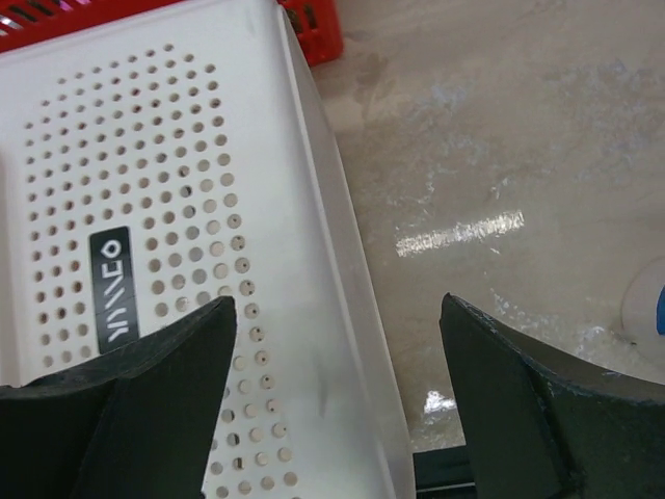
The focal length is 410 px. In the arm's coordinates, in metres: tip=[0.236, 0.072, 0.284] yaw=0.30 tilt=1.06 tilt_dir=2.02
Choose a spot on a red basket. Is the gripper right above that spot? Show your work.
Red basket: at (28, 21)
Going straight down, the gripper lands at: (361, 309)
Error right in the picture ≈ -0.261 m
Error up in the picture ≈ 0.219 m
Picture right, in the arm's axes = (cos(yaw), sin(yaw)) = (cos(0.30), sin(0.30)) = (0.955, 0.296)
Picture up, in the arm's axes = (-sin(yaw), cos(yaw)) = (-0.296, 0.955)
Move = error right * picture right + error up * picture up = -0.261 * (0.955, 0.296) + 0.219 * (-0.296, 0.955) = (-0.314, 0.132) m
Goal = tip + move = (0.236, 0.072) + (-0.314, 0.132) = (-0.078, 0.204) m
Length of the move = sqrt((-0.314)^2 + 0.132^2) = 0.341 m
Lined up (within 0.02 m)? 0.341 >= 0.02, so no
